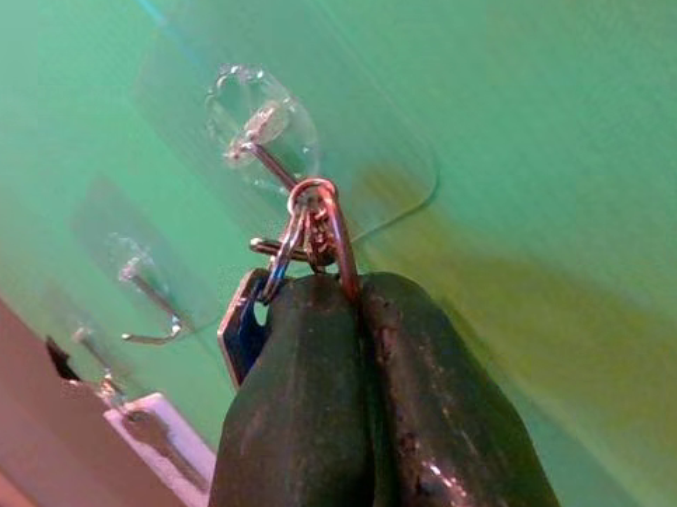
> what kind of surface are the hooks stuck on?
They're on a smooth, mostly green surface.
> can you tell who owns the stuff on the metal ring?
No, the photo doesn't show who owns it.
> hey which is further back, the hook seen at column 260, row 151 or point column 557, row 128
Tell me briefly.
Probably the hook seen at column 260, row 151.
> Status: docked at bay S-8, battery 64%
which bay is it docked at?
Bay S-8
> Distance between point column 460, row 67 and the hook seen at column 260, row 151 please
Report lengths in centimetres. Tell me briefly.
~4.7 centimeters
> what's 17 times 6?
17 times 6 is 102.
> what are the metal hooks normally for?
Hanging small items
